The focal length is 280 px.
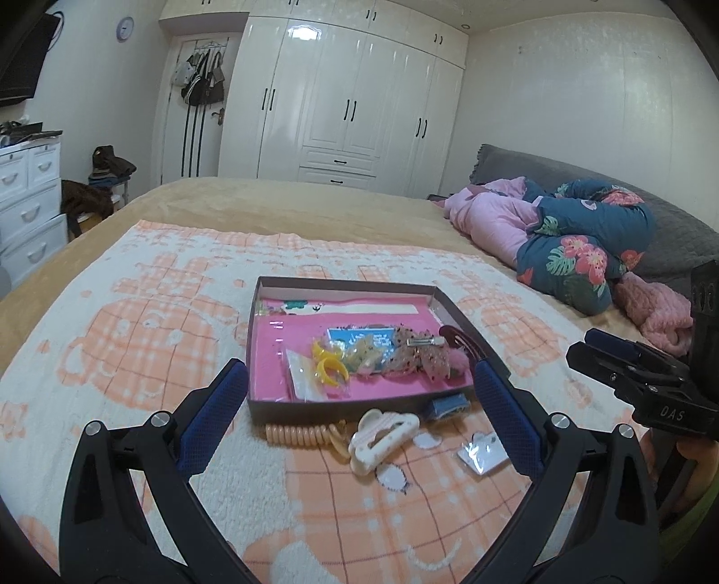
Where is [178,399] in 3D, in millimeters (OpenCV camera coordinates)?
(-177, 112, 213)

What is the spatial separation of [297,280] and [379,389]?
20.5cm

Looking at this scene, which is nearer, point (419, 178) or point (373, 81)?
point (373, 81)

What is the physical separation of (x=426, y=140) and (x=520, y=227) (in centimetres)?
223.7

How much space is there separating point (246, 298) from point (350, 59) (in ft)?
9.051

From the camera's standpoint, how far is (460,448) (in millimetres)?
233

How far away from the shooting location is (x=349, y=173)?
2635mm

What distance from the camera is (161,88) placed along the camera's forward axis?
191.6cm

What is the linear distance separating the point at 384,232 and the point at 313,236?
0.289 m

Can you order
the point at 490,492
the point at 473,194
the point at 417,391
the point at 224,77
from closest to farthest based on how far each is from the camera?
the point at 490,492 < the point at 417,391 < the point at 473,194 < the point at 224,77

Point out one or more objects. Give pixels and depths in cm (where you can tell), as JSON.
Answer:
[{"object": "shallow brown box", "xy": [265, 342], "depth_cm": 32.5}, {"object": "coiled hair tie", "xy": [299, 434]}, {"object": "earring card", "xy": [483, 454], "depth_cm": 21.6}]

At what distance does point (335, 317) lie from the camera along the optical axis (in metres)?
0.405

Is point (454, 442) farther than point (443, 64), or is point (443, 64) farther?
point (443, 64)

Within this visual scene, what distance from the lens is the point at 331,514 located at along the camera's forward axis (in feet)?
0.511

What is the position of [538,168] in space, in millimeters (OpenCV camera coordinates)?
(1255, -824, 1511)

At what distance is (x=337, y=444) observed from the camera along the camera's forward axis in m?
0.210

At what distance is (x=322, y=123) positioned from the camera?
2.313 m

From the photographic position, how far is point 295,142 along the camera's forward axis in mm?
2338
